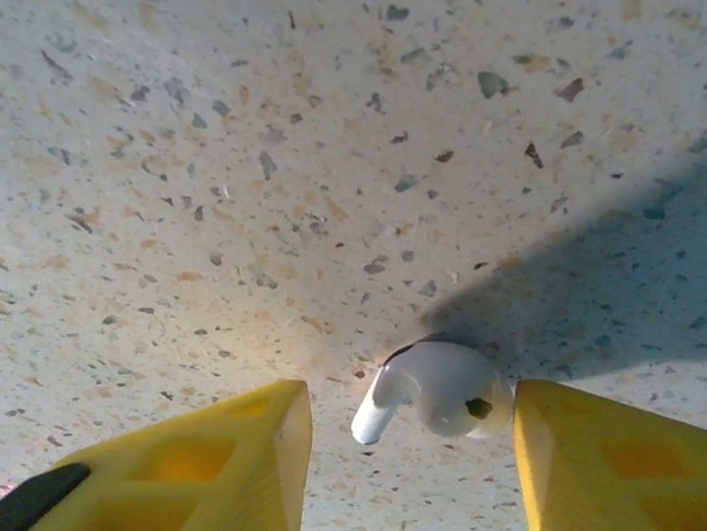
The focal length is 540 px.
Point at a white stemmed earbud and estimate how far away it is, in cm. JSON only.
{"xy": [458, 393], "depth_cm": 8.6}
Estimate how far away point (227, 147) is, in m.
0.074
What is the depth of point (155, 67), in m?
0.067
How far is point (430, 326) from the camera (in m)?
0.093
